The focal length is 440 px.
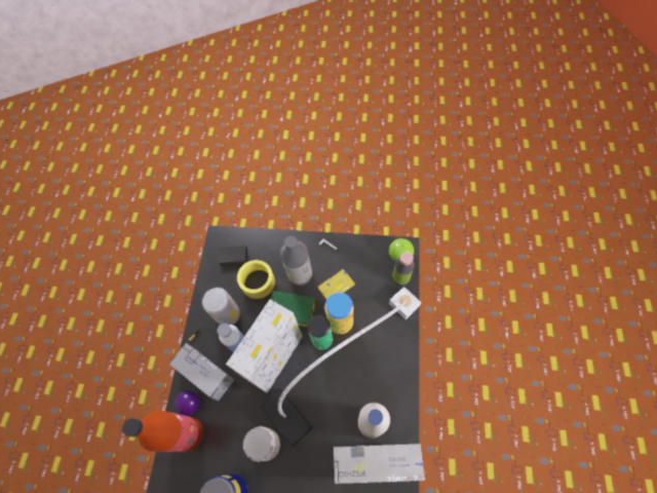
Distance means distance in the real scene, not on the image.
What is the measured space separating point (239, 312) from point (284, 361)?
18.3 centimetres

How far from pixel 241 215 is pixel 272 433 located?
5.103 feet

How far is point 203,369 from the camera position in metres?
1.027

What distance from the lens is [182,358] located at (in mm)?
1039

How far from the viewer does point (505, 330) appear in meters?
2.028

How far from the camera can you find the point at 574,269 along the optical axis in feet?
7.020

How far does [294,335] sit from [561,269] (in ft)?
5.382

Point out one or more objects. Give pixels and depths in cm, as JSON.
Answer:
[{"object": "card", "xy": [336, 285], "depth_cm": 118.3}, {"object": "can", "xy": [320, 332], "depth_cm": 99.4}, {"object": "box", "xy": [378, 463], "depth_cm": 79.8}]

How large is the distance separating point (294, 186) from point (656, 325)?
1.864m

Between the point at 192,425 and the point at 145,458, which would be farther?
the point at 145,458

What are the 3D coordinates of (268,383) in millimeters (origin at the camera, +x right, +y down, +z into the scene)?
(-144, 326, 1038)

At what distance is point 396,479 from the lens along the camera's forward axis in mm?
787

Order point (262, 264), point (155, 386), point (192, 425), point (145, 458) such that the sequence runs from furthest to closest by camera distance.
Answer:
point (155, 386), point (145, 458), point (262, 264), point (192, 425)

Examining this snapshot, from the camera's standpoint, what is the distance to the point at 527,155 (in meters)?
2.438

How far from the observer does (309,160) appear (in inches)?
98.09

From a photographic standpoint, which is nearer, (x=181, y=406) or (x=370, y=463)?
(x=370, y=463)

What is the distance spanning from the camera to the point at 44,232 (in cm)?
236.7

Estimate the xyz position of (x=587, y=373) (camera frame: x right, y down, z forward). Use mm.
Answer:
(1133, 555, 1931)
